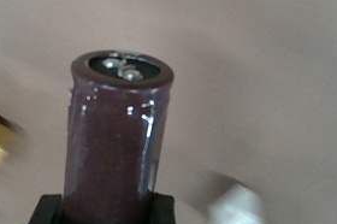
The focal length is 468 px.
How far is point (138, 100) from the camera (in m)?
0.13
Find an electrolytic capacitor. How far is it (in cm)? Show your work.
Pixel: (113, 156)
Endpoints: (66, 155), (157, 161)
Apparent span = sqrt((157 - 66)**2 + (161 - 155)**2) = 91 px
True span ~ 2.8 cm
Distance = focal length * true span / apparent span = 468 * 2.8 / 91 = 14.4 cm
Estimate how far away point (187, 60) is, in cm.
23.8
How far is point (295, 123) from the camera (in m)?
0.24
